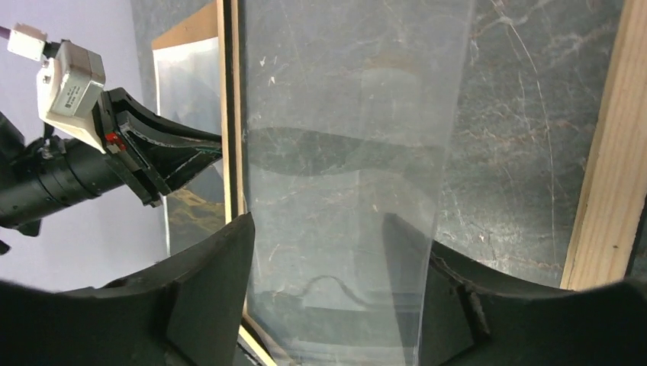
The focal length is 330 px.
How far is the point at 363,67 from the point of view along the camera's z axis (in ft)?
0.719

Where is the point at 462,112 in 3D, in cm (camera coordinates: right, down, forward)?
(7.4, -3.7, 17.2)

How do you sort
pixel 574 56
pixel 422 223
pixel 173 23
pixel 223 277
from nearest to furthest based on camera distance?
pixel 223 277
pixel 574 56
pixel 422 223
pixel 173 23

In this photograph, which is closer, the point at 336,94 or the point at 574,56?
the point at 574,56

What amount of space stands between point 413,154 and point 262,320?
28.7cm

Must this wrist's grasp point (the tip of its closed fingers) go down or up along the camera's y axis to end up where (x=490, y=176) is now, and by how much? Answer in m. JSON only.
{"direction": "up", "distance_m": 0.021}

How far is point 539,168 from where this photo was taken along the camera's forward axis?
14.8cm

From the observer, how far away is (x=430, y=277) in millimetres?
88

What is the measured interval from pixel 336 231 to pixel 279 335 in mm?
167

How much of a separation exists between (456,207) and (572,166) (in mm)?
57

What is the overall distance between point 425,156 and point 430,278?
0.382 ft

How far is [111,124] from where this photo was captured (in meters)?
0.270

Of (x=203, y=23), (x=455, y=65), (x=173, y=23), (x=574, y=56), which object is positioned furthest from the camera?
(x=173, y=23)

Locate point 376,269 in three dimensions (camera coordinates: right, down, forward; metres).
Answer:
(0.039, 0.061, 0.234)

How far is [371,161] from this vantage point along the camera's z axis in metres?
0.225

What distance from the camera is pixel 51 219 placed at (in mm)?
676

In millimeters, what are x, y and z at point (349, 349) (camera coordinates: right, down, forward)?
(23, 135, 267)

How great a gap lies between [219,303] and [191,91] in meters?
0.426

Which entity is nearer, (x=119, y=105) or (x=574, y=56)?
(x=574, y=56)

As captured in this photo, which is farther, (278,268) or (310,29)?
(278,268)

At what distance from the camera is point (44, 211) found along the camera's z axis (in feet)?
0.957

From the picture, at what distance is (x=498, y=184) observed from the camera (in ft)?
0.533

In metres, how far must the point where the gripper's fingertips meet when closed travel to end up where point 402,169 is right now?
0.081

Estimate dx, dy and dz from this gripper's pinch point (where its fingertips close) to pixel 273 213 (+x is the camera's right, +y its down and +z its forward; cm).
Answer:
(-4.7, 1.3, 18.5)

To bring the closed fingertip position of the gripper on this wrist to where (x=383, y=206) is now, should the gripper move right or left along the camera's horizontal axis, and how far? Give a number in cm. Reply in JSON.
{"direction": "right", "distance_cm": 4.3}

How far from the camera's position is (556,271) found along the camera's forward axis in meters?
0.148

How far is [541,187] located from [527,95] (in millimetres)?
42
